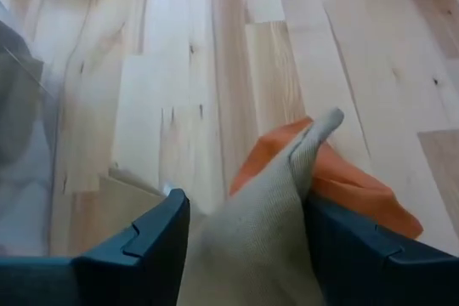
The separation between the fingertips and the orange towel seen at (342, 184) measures 6 cm.
